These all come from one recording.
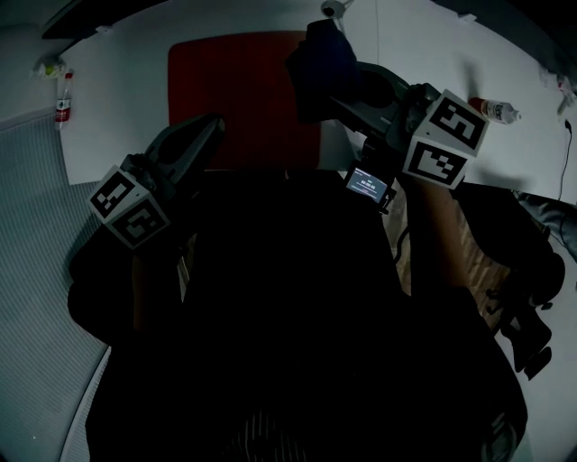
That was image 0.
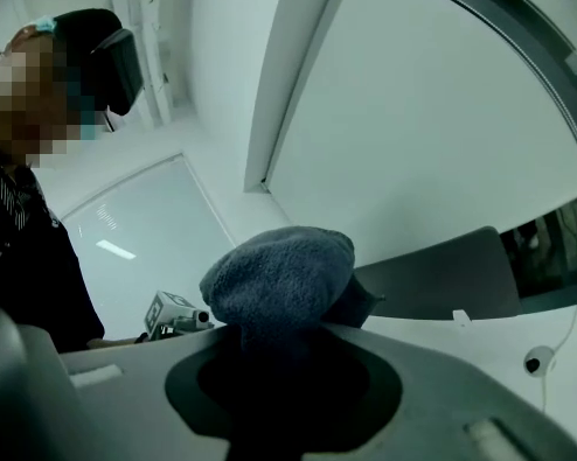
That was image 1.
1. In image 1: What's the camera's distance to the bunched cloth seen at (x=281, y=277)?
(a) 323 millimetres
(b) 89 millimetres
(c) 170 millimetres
(b)
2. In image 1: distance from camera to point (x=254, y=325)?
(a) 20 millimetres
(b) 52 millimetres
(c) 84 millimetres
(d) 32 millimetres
(c)
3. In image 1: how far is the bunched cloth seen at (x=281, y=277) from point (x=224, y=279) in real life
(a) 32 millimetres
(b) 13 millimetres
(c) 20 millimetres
(a)
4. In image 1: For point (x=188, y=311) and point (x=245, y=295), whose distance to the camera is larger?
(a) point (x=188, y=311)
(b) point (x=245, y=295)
(a)
